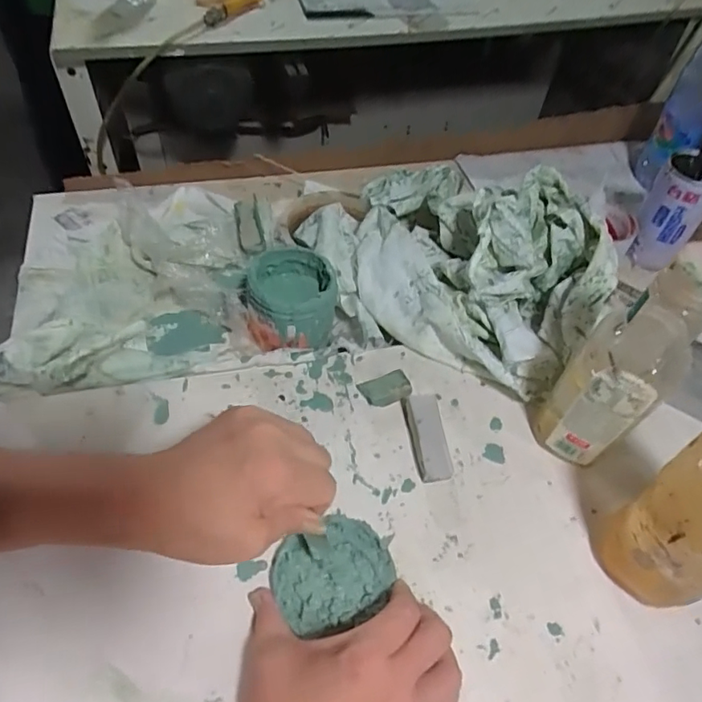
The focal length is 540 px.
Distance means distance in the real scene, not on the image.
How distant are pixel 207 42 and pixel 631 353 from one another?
0.867 metres

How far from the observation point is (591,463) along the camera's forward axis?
45.2 cm

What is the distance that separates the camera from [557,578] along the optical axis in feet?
1.304

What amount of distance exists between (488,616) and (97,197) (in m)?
0.605

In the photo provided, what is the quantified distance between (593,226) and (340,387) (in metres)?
0.268

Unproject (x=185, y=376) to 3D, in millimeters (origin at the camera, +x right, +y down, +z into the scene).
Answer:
(-145, 22, 473)

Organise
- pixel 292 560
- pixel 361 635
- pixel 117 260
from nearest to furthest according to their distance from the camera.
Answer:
pixel 361 635
pixel 292 560
pixel 117 260

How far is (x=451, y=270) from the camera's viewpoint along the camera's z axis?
20.25 inches

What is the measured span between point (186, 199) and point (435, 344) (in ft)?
1.196

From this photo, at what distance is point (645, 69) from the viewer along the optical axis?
4.068ft

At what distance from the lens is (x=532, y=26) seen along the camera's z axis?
3.560ft

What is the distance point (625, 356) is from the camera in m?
0.361

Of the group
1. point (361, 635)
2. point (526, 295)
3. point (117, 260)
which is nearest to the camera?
point (361, 635)

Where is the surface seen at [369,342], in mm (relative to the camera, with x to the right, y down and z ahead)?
(17, -8, 504)

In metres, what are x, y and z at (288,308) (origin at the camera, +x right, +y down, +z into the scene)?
(-0.054, -0.037, 0.467)

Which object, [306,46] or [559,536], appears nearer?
[559,536]

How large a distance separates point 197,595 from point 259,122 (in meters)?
1.321

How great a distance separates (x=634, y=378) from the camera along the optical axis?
35.6 cm

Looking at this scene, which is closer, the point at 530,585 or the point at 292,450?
the point at 292,450

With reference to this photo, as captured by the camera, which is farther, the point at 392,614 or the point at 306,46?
the point at 306,46

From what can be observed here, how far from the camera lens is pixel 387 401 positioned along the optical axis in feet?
1.550

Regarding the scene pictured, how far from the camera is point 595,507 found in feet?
1.422

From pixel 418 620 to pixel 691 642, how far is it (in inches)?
8.06
